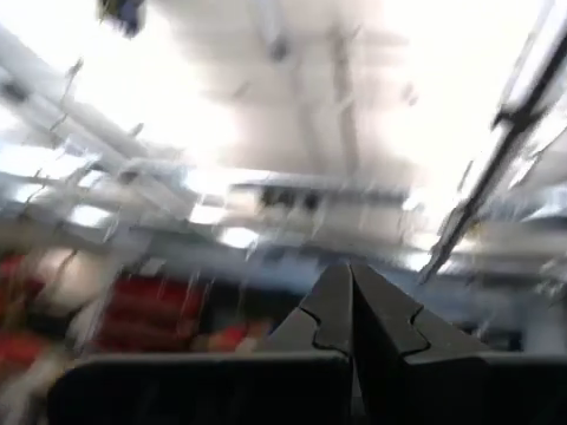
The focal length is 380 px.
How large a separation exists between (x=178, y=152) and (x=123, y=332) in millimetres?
1713

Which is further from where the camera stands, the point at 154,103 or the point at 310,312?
the point at 154,103

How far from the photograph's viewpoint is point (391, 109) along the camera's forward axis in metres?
2.664

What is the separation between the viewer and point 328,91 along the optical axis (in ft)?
8.792

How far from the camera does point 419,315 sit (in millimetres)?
69

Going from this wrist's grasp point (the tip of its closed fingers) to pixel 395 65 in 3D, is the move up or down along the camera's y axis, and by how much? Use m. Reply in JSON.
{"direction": "up", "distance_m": 0.954}

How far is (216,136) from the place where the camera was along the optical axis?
3.352 metres

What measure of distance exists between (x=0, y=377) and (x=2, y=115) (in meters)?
2.157

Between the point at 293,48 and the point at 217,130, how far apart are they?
108.4 centimetres

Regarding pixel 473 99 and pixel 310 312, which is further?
pixel 473 99

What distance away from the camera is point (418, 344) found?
0.059m

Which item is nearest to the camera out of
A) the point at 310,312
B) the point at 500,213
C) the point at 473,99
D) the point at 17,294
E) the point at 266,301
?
the point at 310,312

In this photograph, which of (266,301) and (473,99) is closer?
(473,99)

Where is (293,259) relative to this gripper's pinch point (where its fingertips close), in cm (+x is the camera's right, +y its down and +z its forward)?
(10.3, 50.8, 424.0)

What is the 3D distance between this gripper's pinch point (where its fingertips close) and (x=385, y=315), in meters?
0.038

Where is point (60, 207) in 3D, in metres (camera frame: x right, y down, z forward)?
(-2.515, -0.060, 4.525)

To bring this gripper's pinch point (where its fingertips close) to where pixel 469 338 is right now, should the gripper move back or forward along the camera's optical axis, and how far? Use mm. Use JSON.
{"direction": "back", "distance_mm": 47}

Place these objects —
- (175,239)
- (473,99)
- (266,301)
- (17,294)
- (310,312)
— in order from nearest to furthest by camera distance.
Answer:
(310,312) < (473,99) < (17,294) < (266,301) < (175,239)

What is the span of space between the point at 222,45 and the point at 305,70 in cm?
56.8

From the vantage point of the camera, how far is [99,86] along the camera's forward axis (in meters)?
3.097

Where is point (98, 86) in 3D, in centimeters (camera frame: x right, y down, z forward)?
(-143.5, -98.2, 309.9)

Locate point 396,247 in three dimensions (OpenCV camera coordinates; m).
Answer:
(1.170, 0.360, 3.879)

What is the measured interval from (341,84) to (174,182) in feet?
6.833

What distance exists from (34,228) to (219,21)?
339.6cm

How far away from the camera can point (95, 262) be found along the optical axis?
13.773 feet

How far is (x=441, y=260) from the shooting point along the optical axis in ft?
11.586

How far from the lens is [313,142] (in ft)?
10.265
